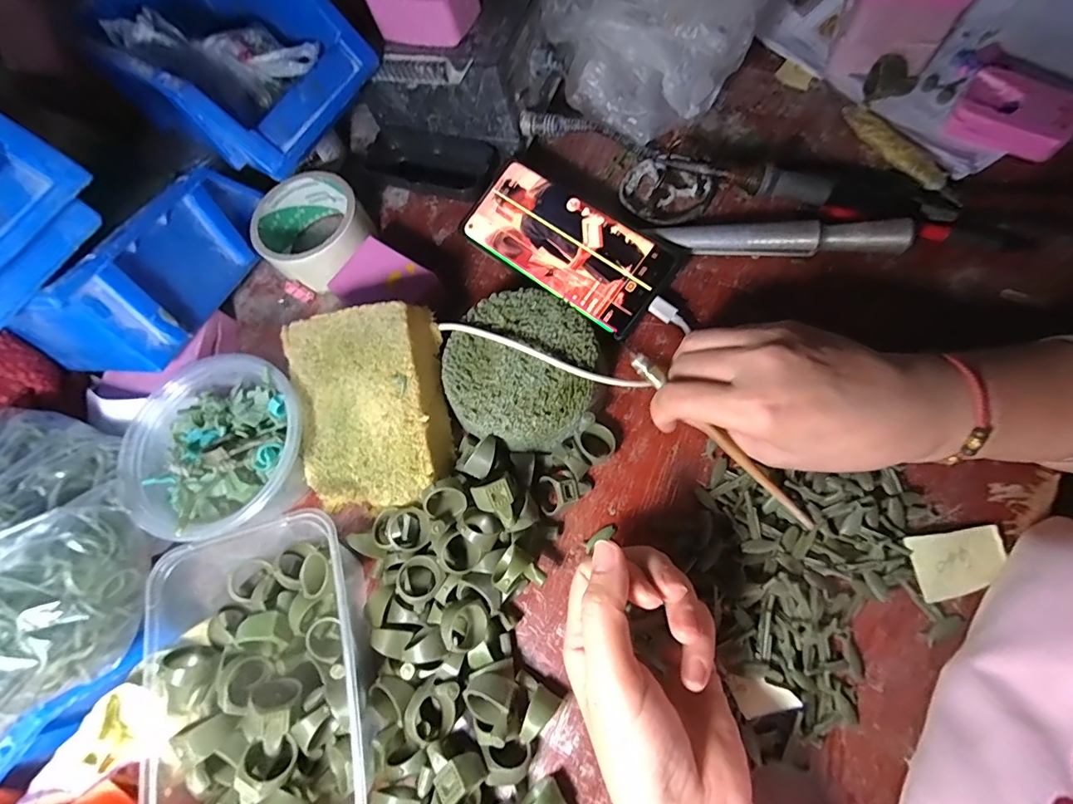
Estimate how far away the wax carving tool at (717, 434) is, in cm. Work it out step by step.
Opposite edges: (625, 348), (810, 529)
True size parallel to the image plane ≈ 15.0 cm
Apparent size = sqrt((810 - 625)^2 + (529 - 348)^2) = 259 px
Focal length ≈ 470 px
Depth = focal length * true size / apparent size = 470 * 15.0 / 259 = 27.2 cm
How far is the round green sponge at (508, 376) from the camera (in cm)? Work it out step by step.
Opposite edges: (521, 288), (521, 451)
True size parallel to the image plane ≈ 10.8 cm
Apparent size = 451 - 288 = 163 px
Depth = focal length * true size / apparent size = 470 * 10.8 / 163 = 31.1 cm
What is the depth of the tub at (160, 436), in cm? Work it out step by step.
Opposite edges: (117, 466), (302, 465)
True size parallel to the image plane ≈ 11.9 cm
Apparent size = sqrt((302 - 117)^2 + (466 - 465)^2) = 185 px
Depth = focal length * true size / apparent size = 470 * 11.9 / 185 = 30.2 cm
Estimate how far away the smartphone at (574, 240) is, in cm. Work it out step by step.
Opposite edges: (490, 188), (673, 310)
True size parallel to the image plane ≈ 16.5 cm
Apparent size = sqrt((673 - 490)^2 + (310 - 188)^2) = 220 px
Depth = focal length * true size / apparent size = 470 * 16.5 / 220 = 35.2 cm
